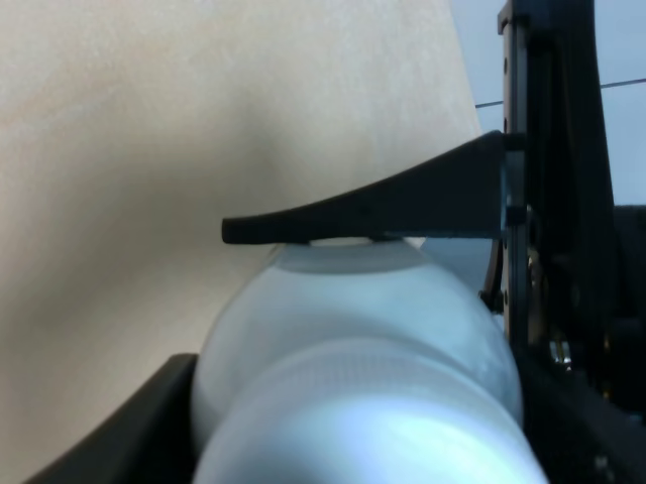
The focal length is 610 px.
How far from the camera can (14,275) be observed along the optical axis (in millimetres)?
226

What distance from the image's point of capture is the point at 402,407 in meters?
0.088

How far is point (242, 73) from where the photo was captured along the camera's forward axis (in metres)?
0.291

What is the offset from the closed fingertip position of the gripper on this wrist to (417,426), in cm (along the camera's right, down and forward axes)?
(0.9, -0.5, -3.7)

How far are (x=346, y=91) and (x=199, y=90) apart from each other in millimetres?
93

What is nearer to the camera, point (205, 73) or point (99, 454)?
point (99, 454)

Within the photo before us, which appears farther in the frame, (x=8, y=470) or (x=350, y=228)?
(x=8, y=470)

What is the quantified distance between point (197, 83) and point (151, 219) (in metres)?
0.066

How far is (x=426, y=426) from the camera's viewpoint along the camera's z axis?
8.7 centimetres

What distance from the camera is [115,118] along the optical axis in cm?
25.2

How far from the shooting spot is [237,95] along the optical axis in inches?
11.46

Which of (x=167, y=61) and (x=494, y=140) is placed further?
(x=167, y=61)

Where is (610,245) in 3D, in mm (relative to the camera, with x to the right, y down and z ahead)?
(64, 0, 141)

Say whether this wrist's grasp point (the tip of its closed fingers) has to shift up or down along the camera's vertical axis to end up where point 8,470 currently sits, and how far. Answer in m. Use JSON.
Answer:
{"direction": "down", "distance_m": 0.052}

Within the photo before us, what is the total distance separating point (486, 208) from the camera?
14.3 centimetres

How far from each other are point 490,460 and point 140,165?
0.214 metres

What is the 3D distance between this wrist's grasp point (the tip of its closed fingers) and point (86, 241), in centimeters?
15.8

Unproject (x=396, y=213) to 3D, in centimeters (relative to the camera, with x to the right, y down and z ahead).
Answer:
(1.6, -0.8, 14.4)

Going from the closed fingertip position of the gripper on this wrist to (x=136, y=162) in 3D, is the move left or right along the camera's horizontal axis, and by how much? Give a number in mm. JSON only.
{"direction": "left", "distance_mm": 84}

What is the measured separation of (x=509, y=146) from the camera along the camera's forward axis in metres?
0.148

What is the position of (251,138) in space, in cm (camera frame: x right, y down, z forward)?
(-3.7, -5.2, 29.7)

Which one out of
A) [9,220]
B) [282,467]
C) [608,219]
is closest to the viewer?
[282,467]

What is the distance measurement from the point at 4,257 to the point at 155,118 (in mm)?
84

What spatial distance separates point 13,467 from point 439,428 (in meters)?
0.200

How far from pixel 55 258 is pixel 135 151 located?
0.055 metres

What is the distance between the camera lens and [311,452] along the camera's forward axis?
0.083m

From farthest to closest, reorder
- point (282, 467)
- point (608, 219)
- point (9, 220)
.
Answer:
point (9, 220)
point (608, 219)
point (282, 467)
